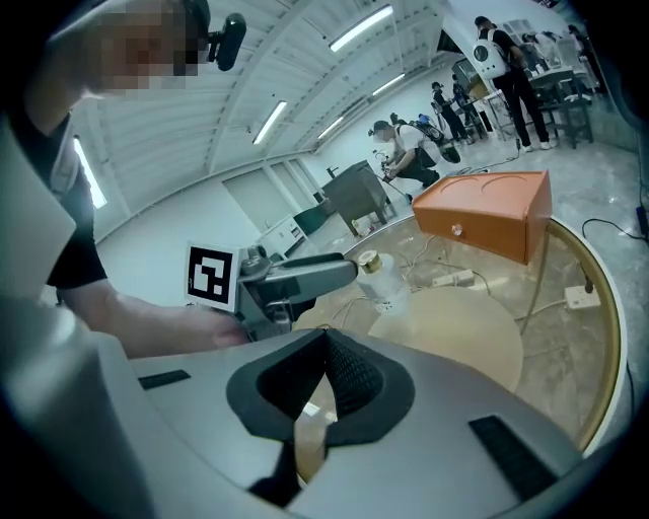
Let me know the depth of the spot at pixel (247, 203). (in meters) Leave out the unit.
3.79

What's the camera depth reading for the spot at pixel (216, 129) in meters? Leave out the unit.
2.01

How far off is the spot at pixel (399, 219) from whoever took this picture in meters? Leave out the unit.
1.61

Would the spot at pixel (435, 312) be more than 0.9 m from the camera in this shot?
no

